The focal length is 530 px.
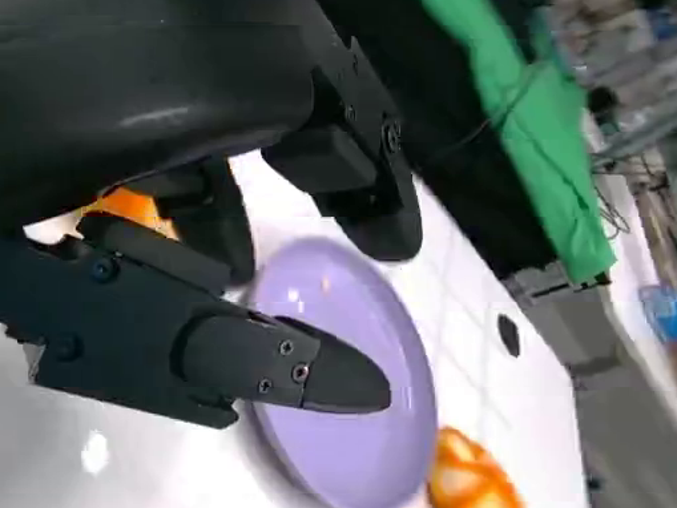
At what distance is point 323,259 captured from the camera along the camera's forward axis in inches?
15.96

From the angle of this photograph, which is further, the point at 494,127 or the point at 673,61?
the point at 673,61

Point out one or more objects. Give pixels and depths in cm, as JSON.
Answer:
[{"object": "green cloth", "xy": [502, 88], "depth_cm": 75.7}]

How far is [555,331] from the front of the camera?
0.986 m

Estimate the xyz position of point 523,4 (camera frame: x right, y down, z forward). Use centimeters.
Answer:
(36.6, -49.7, 104.9)

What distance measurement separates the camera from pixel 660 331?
1.114m

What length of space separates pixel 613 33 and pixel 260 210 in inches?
224.13

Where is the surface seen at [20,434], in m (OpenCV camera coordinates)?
(-0.135, 0.077, 0.215)

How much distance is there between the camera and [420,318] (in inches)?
20.57

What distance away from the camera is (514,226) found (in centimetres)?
84.2

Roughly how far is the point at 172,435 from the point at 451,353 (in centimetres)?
34.2

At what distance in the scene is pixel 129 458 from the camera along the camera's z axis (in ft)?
0.809

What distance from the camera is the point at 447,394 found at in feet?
1.654

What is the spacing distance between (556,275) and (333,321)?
60.1cm

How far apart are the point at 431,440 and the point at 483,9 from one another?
28.43 inches

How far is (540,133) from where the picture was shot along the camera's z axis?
32.84 inches

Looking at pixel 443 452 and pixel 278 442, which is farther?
pixel 443 452

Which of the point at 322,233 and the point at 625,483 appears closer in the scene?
the point at 322,233
